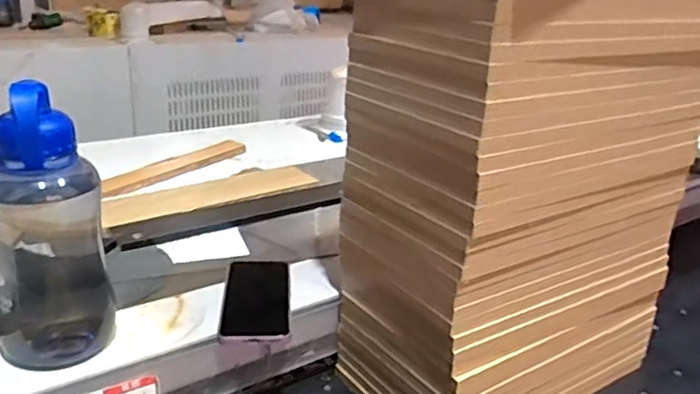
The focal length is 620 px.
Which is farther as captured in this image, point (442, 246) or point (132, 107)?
point (132, 107)

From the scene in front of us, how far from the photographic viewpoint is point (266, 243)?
2.884 ft

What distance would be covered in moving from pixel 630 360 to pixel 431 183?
43.5cm

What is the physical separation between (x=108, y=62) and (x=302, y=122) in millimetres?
1295

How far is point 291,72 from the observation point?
2.712m

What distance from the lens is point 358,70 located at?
0.636 metres

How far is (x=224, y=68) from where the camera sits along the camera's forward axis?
102.73 inches

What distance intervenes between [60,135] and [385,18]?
1.035ft

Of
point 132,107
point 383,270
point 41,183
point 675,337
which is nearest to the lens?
point 41,183

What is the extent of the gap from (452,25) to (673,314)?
0.697 metres

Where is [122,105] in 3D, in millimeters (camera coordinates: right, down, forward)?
(-905, -363, 2477)

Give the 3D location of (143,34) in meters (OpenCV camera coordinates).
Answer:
(-0.813, -0.640, 2.458)

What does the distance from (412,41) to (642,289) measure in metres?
0.451

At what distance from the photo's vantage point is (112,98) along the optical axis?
244.6 centimetres

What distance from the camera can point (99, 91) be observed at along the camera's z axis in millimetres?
2410

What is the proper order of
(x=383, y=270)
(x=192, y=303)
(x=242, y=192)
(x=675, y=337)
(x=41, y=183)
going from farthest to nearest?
(x=242, y=192)
(x=675, y=337)
(x=192, y=303)
(x=383, y=270)
(x=41, y=183)

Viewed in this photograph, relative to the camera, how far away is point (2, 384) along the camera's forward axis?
1.934ft

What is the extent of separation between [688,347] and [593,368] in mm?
220

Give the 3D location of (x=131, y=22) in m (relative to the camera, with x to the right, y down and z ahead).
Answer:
(-0.864, -0.690, 2.468)

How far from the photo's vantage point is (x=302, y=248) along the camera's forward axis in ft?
2.870

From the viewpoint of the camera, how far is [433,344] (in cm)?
61.5

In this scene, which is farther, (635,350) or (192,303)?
(635,350)

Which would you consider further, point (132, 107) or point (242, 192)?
point (132, 107)
